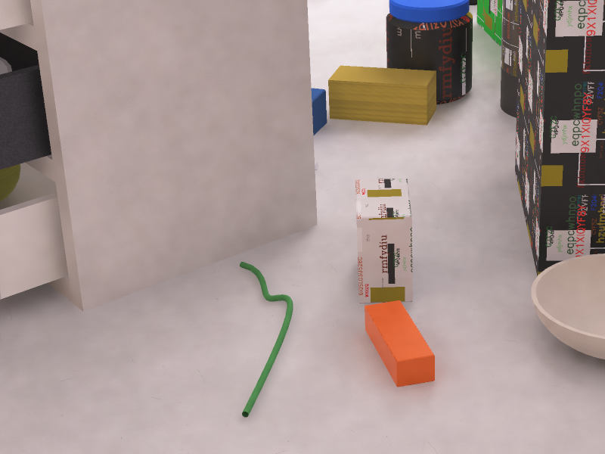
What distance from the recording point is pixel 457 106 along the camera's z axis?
49.39 inches

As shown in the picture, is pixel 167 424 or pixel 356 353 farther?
pixel 356 353

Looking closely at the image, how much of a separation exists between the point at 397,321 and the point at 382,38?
657mm

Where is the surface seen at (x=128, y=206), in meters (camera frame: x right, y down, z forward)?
(-0.121, -0.015, 0.920)

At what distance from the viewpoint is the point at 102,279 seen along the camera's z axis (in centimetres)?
92.7

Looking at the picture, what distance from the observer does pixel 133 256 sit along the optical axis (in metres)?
0.937

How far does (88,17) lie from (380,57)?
1.927ft

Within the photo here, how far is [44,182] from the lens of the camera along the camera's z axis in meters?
1.085

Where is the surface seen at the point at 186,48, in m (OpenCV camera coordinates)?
(-0.080, -0.123, 0.907)

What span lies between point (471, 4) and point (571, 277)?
2.356 feet

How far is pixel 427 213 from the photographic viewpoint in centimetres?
104.4

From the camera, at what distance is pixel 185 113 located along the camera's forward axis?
3.032 ft

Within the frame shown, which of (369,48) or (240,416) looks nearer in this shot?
(240,416)

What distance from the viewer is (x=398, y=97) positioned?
1.211 m

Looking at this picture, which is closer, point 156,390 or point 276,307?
point 156,390

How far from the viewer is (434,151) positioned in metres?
1.157

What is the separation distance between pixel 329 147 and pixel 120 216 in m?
0.306
